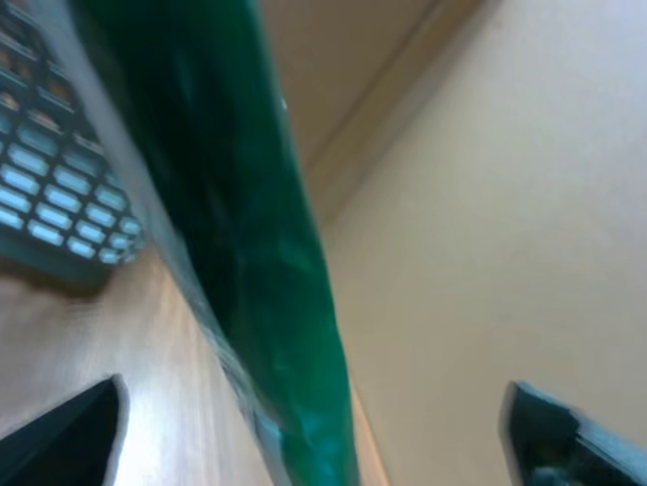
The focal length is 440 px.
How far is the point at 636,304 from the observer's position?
1.337 ft

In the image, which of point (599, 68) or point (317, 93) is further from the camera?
point (317, 93)

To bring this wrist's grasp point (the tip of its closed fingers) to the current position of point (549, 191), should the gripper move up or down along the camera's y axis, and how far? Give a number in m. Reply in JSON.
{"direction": "up", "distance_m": 0.098}

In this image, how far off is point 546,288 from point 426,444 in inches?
9.05

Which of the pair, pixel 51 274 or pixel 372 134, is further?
pixel 372 134

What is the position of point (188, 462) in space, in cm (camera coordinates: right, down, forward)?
(-12.1, 19.5, 38.6)

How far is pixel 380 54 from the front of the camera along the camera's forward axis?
82.0cm

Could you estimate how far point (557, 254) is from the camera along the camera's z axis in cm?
49.3

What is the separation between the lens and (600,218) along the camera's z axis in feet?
1.546

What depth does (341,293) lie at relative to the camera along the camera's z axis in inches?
31.59

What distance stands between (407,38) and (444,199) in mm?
341

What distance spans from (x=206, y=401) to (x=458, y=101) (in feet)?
2.063

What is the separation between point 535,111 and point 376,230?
12.45 inches

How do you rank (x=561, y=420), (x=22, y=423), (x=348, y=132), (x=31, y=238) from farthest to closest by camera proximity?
1. (x=348, y=132)
2. (x=31, y=238)
3. (x=22, y=423)
4. (x=561, y=420)

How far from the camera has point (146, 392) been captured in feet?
1.354

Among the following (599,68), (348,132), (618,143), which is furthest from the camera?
(348,132)

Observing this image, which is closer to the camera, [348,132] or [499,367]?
[499,367]

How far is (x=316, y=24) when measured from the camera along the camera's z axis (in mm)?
768

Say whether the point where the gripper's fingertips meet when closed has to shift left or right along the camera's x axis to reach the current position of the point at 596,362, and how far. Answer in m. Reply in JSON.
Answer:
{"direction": "right", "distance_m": 0.260}

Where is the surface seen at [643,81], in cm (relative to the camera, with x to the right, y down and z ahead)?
(36.3, -18.3, 49.7)

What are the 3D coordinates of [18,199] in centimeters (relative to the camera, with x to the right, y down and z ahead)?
(-27.4, -3.9, 38.5)

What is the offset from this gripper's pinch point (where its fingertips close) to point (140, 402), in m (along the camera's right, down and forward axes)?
(-0.167, 0.113, 0.304)

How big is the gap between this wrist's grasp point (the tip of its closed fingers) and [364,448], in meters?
0.524

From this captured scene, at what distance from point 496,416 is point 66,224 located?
1.572 ft

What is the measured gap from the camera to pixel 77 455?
0.077 meters

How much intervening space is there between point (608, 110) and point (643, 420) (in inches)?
13.63

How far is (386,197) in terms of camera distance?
32.12 inches
